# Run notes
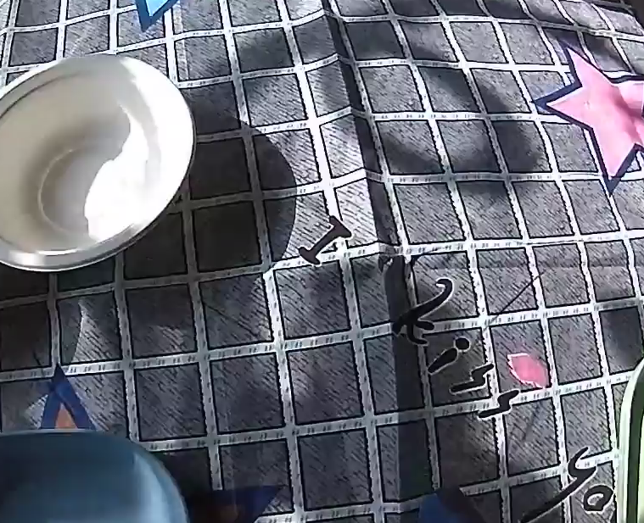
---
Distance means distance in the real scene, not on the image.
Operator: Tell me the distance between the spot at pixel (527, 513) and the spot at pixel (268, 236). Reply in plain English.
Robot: roughly 0.206 m
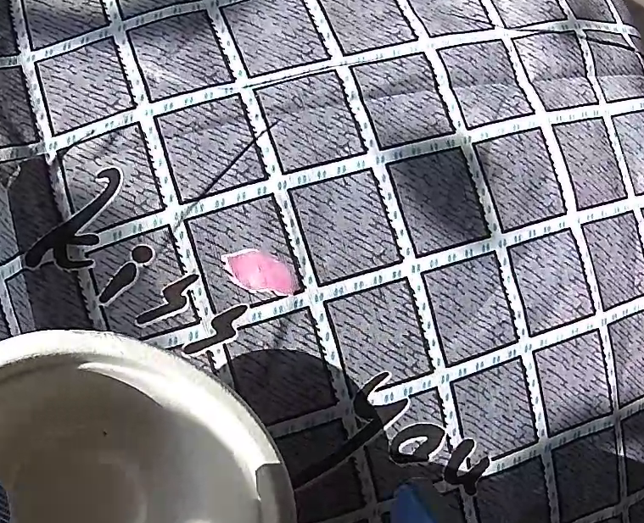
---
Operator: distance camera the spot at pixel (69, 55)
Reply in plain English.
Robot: Roughly 0.193 m from the viewpoint.
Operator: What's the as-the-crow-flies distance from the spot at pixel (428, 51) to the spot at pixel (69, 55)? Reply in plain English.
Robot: Just about 0.156 m.
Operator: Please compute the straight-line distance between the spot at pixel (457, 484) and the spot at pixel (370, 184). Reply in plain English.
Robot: It's about 0.128 m.
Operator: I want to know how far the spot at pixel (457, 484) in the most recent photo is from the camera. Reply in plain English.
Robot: 0.202 m or so.
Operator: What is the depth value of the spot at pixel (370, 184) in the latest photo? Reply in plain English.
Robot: About 0.209 m.
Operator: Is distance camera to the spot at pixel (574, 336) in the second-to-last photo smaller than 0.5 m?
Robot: yes
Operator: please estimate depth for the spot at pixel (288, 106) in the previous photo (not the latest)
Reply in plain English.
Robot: Its depth is about 0.299 m.
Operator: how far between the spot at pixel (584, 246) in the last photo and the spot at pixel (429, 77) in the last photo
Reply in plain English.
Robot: 0.102 m
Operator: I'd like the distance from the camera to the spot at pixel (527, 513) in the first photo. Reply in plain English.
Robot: Roughly 0.246 m.
